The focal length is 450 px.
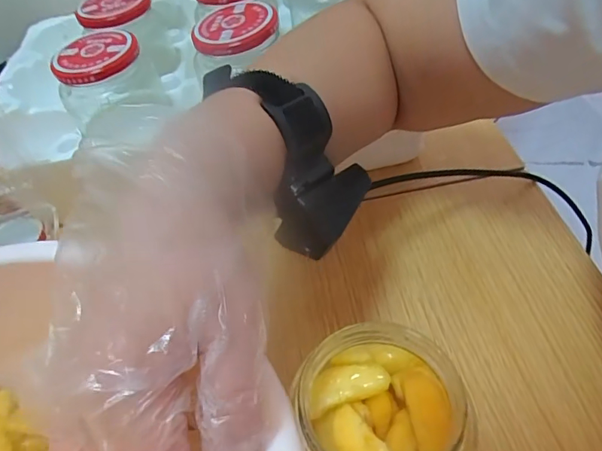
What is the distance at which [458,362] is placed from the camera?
0.994ft

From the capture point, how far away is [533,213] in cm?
37.6

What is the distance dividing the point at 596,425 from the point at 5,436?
34.4cm

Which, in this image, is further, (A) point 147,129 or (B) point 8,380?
(A) point 147,129

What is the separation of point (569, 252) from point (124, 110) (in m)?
0.400

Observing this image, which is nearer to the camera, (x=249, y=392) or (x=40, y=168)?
(x=249, y=392)

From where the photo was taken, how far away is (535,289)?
0.330 meters

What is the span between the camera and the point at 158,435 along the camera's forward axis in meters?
0.145

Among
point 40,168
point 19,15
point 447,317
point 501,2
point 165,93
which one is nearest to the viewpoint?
point 501,2

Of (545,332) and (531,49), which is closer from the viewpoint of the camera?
(531,49)

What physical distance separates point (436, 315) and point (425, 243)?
0.067 metres

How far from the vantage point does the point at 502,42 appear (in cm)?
24.8

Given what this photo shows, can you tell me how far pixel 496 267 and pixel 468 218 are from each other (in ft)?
0.169

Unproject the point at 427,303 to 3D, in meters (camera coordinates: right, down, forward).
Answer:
(0.093, 0.058, 0.332)

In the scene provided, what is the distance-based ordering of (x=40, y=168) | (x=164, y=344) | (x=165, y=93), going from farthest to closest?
1. (x=165, y=93)
2. (x=40, y=168)
3. (x=164, y=344)

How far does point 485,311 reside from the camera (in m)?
0.324

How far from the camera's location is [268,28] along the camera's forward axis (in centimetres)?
35.6

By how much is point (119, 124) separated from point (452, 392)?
0.378 m

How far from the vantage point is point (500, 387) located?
287 mm

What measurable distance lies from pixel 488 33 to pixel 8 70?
500 millimetres

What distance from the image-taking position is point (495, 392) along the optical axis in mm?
285

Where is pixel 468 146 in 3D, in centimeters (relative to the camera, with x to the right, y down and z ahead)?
(15.5, -7.3, 42.3)

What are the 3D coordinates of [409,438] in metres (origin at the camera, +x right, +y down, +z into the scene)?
(0.046, 0.090, 0.189)
